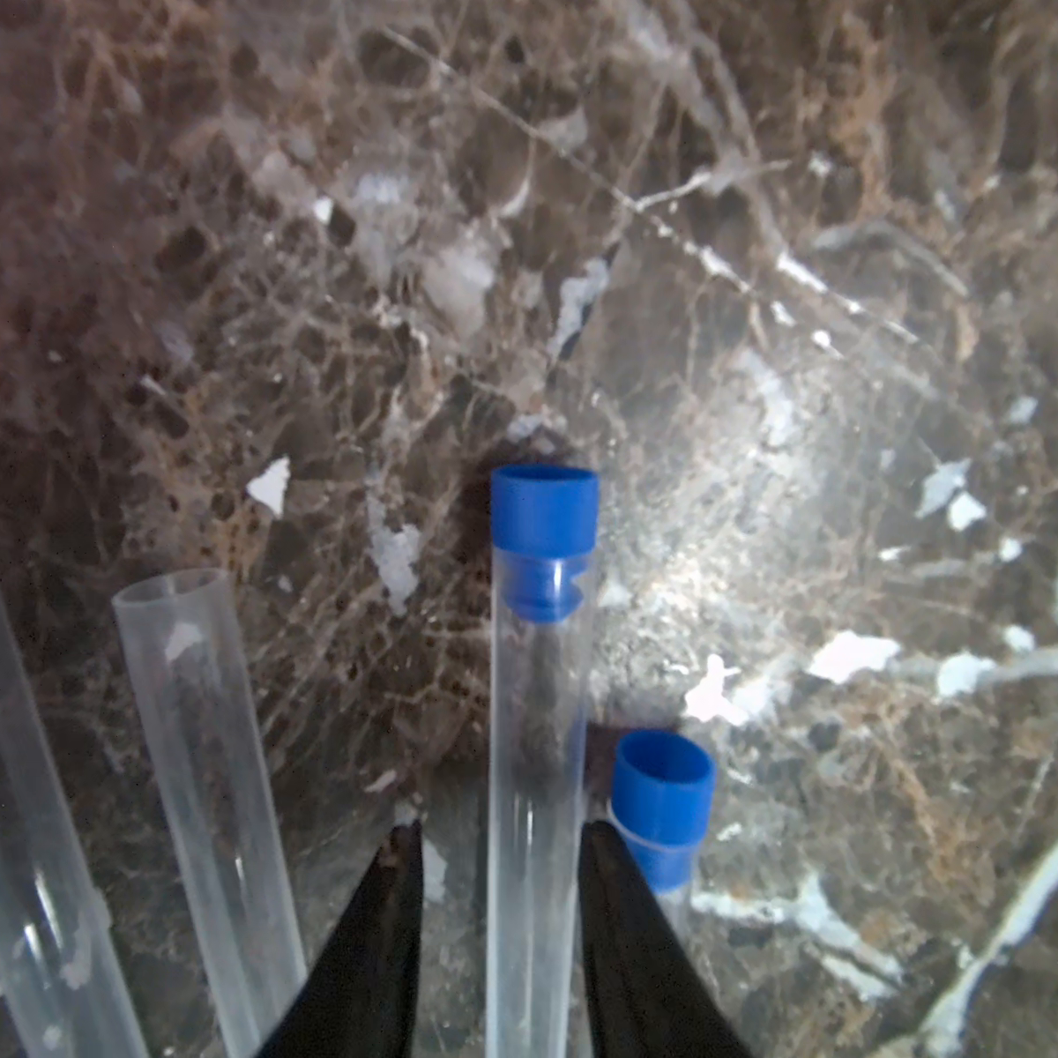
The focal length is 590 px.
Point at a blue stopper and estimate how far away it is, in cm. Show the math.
Location: (662, 769)
Opposite edges: (611, 804), (709, 818)
Span in pixels = sqrt((709 - 611)^2 + (818 - 804)^2) = 99 px
Physical span ≈ 1.5 cm
Depth = focal length * physical span / span in pixels = 590 * 1.5 / 99 = 8.9 cm
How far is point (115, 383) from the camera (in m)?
0.088
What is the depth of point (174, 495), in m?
0.092
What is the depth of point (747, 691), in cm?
10.2
